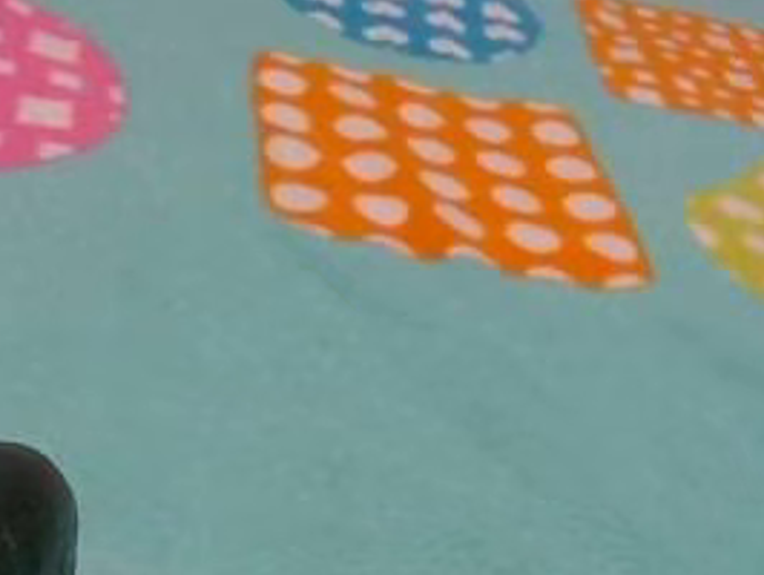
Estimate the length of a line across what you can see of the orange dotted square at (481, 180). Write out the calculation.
True size ~ 13.6 cm
Edges: (261, 139), (625, 208)
Apparent size = sqrt((625 - 261)**2 + (208 - 139)**2) = 370 px
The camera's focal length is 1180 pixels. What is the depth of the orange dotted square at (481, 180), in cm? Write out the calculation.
Depth = focal length * true size / apparent size = 1180 * 13.6 / 370 = 43.4 cm
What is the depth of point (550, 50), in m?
0.545
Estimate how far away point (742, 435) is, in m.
0.343
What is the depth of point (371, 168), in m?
0.410
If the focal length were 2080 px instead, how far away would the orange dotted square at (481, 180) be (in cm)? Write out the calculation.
Depth = focal length * true size / apparent size = 2080 * 13.6 / 370 = 76.5 cm
